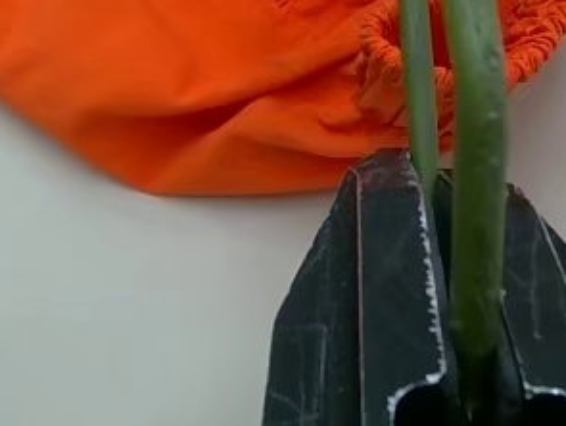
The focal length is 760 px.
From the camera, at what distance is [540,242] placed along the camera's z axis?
0.228 ft

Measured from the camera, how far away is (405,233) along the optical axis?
7.0cm

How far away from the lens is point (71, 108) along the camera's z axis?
15.9 cm

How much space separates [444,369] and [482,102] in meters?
0.021

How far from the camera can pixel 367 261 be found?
0.068m

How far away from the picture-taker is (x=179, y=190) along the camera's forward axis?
0.526 ft

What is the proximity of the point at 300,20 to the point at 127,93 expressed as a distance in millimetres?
39

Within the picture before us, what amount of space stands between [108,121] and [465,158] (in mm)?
111

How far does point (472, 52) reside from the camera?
5.9cm

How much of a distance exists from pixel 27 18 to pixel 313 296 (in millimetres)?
126

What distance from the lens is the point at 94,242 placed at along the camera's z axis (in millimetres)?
166

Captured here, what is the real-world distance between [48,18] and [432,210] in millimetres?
122

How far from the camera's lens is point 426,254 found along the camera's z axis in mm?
68

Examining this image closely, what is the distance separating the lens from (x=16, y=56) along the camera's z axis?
0.542 ft

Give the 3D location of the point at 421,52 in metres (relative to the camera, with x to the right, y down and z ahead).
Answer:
(0.017, -0.020, 0.090)

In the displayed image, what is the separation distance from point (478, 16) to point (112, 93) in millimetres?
110

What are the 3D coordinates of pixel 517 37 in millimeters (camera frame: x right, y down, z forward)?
(38, -28, 117)

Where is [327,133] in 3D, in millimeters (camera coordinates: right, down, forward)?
(8, -15, 142)
